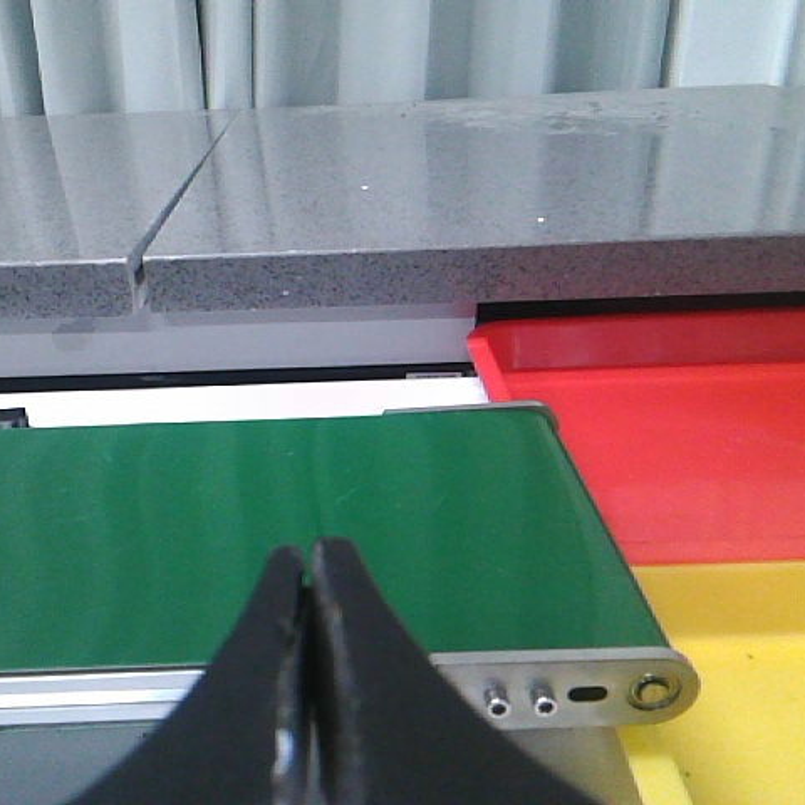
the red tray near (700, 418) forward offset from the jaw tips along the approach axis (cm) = 36.3
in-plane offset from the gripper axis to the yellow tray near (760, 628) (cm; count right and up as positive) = [18.2, -14.1]
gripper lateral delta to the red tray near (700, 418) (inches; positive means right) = 9.2
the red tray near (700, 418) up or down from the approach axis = down
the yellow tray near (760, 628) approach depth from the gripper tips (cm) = 18.6
